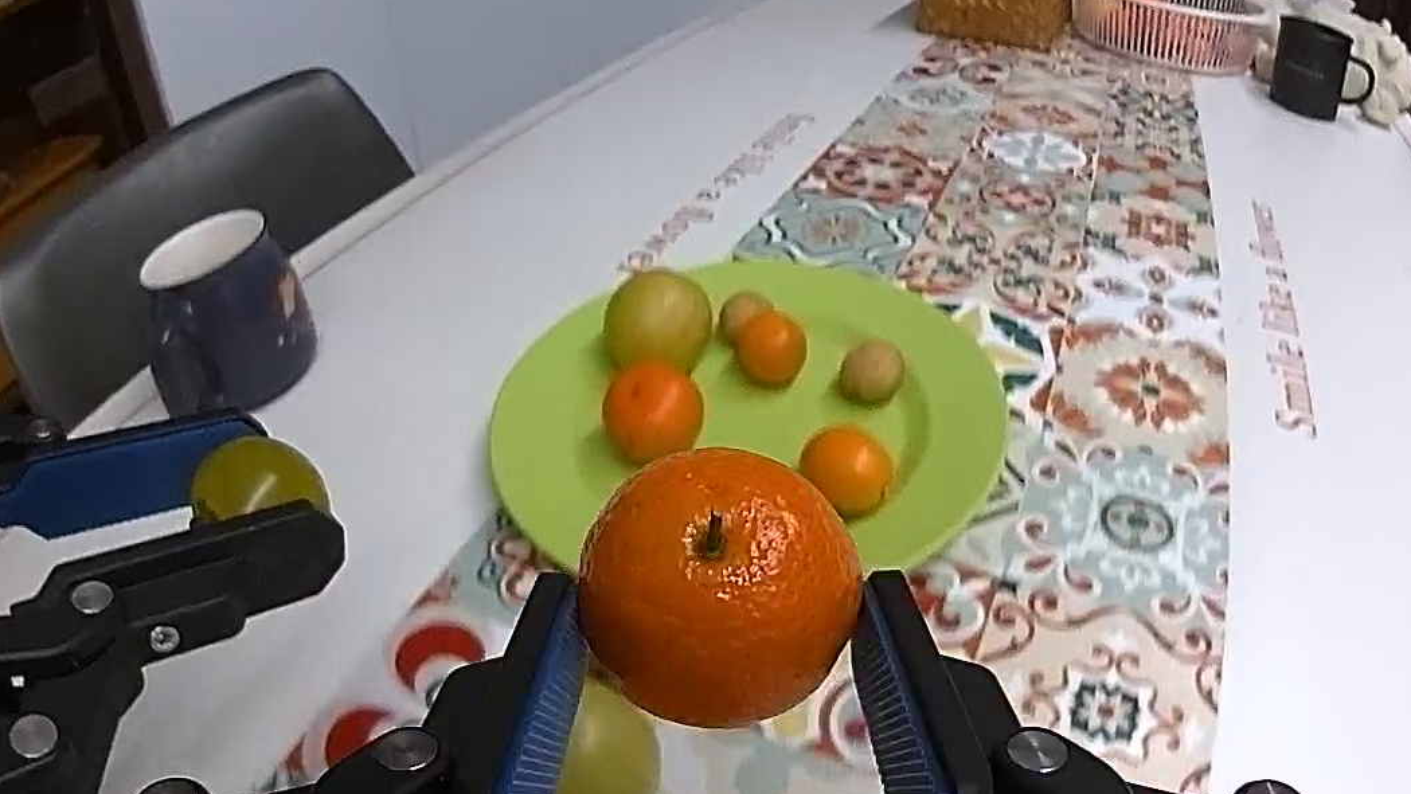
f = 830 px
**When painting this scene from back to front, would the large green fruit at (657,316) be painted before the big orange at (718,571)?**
Yes

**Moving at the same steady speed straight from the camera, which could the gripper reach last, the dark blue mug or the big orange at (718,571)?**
The dark blue mug

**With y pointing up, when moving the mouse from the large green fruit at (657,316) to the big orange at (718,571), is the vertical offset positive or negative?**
Negative

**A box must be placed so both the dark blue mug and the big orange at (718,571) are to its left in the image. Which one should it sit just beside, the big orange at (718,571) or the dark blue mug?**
The big orange

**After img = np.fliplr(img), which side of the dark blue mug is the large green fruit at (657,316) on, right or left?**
Left

